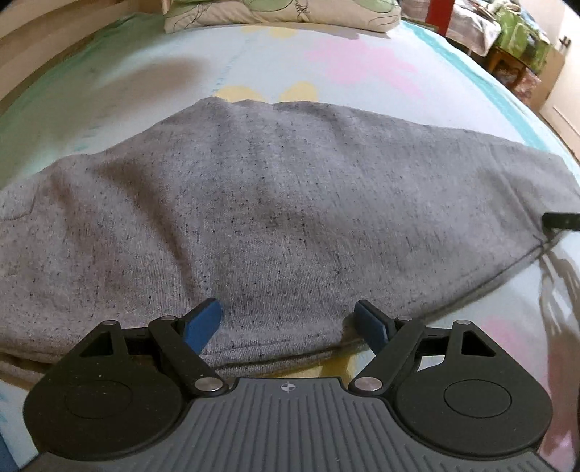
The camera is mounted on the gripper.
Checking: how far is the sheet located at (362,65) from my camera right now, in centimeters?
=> 38.0 cm.
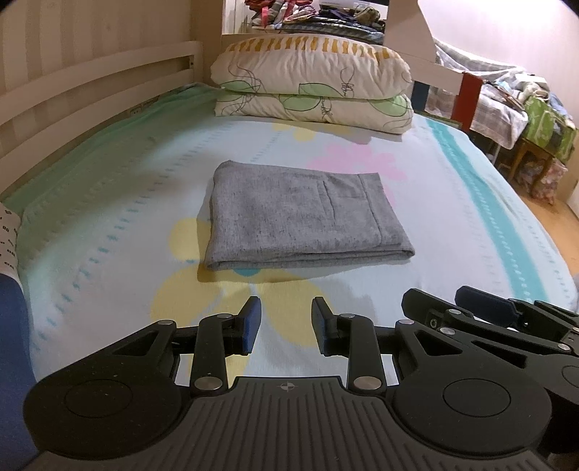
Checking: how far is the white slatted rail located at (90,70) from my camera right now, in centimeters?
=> 54.3 cm.
